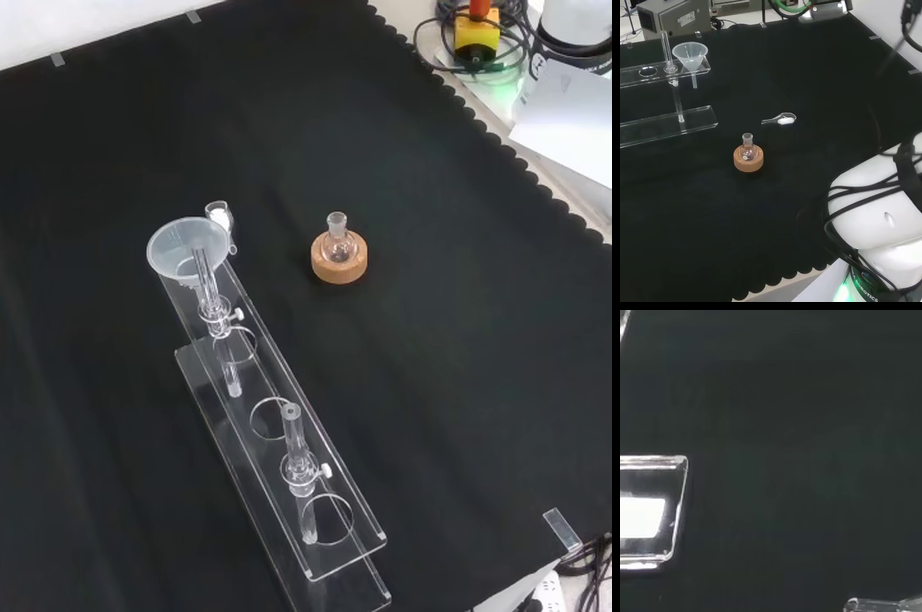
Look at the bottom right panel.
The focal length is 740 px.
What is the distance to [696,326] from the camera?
2.336 feet

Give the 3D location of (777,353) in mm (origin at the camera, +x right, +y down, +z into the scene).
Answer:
(6, -99, 680)

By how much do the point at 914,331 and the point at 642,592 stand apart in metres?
0.349

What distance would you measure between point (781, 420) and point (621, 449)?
0.128m

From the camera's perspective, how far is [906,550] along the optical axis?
526 mm

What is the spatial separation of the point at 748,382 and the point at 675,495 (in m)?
0.135

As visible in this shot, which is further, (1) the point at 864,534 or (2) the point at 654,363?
(2) the point at 654,363

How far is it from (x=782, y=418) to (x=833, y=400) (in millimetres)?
48

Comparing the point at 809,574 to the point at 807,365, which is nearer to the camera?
the point at 809,574

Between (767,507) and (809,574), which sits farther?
(767,507)

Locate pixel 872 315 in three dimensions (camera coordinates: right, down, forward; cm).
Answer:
(9.8, -14.1, 71.0)

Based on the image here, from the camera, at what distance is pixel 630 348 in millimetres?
695

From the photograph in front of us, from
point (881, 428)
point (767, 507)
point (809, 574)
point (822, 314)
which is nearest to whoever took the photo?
point (809, 574)

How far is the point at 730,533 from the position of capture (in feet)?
1.798

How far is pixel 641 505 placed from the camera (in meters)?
0.569

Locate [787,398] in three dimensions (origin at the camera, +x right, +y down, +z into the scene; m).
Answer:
(0.014, -0.054, 0.640)

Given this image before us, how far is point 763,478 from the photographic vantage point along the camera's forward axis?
1.904ft

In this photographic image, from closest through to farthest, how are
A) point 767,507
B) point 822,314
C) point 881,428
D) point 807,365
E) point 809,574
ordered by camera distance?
1. point 809,574
2. point 767,507
3. point 881,428
4. point 807,365
5. point 822,314

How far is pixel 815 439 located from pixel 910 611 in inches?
6.87

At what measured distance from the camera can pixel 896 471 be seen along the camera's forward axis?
0.577 m

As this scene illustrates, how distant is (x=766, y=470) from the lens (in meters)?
0.587

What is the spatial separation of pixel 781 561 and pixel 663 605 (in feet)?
0.273

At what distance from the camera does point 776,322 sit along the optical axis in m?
0.710
